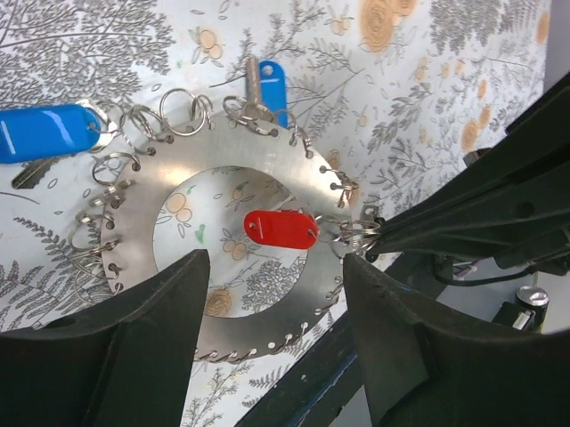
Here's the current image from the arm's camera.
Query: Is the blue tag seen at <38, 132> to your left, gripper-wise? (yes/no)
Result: Yes.
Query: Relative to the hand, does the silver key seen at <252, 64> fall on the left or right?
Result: Left.
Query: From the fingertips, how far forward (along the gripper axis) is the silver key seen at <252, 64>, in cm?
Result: 12.4 cm.
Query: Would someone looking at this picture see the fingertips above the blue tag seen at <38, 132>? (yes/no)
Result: No.
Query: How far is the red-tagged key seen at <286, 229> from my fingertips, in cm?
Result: 5.4 cm.
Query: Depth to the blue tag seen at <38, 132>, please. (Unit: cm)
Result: 14.8 cm.
